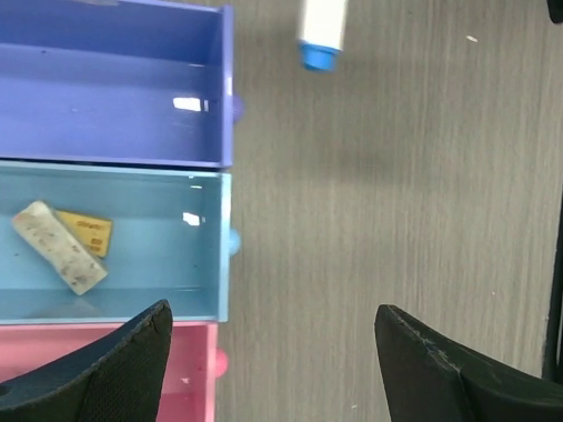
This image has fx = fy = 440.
Question: Figure out the length of the eraser @ [36, 222].
[a] 2 inches [b] 1 inch
Answer: [a] 2 inches

Question: please estimate depth for the eraser @ [36, 222]
[a] 18 inches [b] 9 inches [c] 13 inches
Answer: [b] 9 inches

